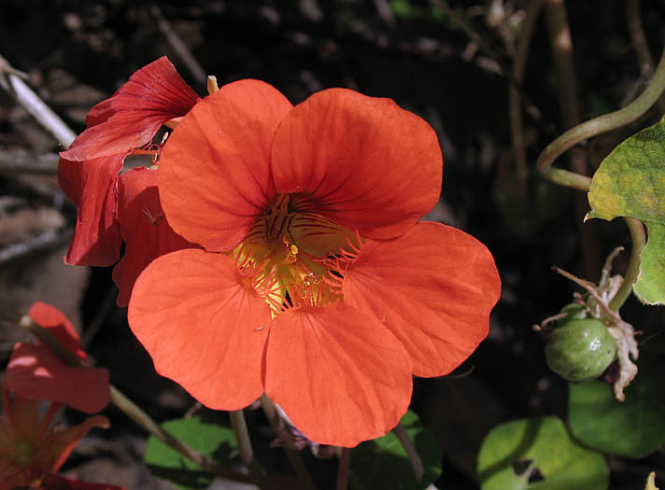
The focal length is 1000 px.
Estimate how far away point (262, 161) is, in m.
0.126
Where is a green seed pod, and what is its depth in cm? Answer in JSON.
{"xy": [580, 349], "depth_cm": 14.2}
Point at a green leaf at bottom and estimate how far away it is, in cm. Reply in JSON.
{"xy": [195, 440], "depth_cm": 17.2}
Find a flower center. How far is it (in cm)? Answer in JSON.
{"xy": [296, 254], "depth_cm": 14.6}
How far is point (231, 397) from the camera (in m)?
0.125
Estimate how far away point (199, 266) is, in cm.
12.7
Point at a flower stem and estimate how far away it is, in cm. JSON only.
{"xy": [134, 408], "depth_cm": 15.5}
